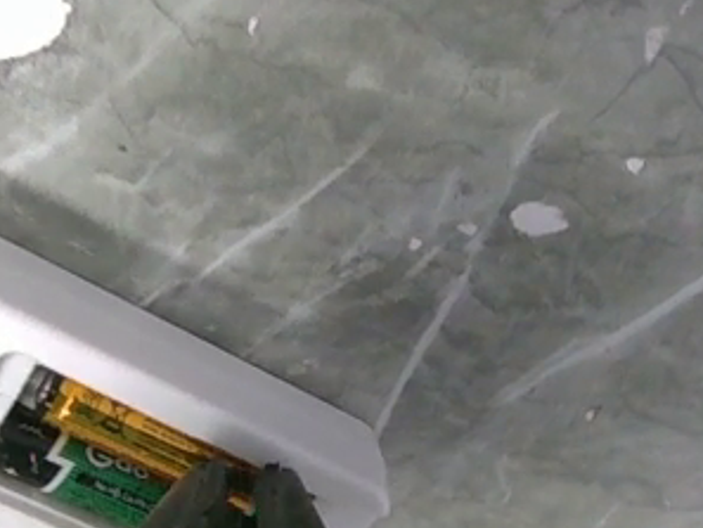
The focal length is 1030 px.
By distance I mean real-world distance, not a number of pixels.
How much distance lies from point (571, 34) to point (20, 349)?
8.5 cm

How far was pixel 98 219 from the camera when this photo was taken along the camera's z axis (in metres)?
0.149

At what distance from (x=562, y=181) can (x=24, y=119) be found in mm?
77

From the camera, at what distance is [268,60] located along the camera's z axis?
141mm

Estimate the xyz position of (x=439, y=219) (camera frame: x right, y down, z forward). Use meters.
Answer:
(0.013, -0.006, 0.154)

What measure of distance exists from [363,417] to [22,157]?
6.8 cm

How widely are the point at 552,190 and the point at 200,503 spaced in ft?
0.229

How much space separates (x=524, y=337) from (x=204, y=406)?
0.053 metres

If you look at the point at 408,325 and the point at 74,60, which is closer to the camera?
the point at 74,60

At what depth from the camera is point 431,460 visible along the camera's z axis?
0.175 meters

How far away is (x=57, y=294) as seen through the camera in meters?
0.144

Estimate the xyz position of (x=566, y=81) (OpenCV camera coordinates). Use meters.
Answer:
(0.029, -0.025, 0.146)

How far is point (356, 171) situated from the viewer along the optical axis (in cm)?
15.0

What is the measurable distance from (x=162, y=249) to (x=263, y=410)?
0.028 metres

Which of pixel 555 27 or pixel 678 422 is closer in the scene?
pixel 555 27

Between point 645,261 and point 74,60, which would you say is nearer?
point 74,60

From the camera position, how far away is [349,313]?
160 millimetres

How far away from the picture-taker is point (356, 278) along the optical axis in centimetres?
15.8

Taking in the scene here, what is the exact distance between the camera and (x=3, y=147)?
143 mm

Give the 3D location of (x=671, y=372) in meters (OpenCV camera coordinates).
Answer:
(0.052, 0.018, 0.170)

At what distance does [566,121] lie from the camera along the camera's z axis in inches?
5.87
